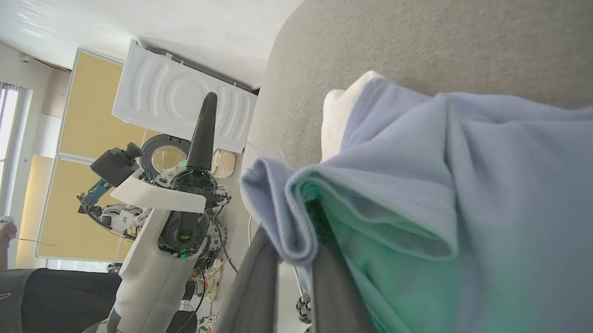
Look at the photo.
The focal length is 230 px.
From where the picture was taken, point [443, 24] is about 16.5 cm away.
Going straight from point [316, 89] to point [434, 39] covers 17.2 cm.
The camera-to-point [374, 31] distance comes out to 23.7 cm.
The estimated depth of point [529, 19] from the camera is 11.7 cm.
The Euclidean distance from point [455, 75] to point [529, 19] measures 4.3 cm.
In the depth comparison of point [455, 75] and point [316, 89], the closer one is point [455, 75].
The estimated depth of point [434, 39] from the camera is 16.9 cm.
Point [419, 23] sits 18.6 cm from the camera.
